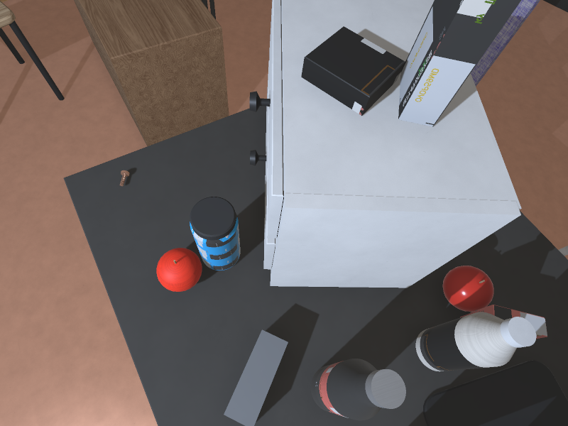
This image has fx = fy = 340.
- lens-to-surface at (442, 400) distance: 48.7 cm.
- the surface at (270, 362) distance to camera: 45.4 cm.
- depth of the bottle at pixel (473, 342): 39.7 cm.
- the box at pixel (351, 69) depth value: 36.4 cm.
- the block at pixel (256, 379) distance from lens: 44.3 cm.
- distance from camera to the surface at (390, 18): 45.9 cm.
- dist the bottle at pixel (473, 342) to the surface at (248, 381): 28.0 cm.
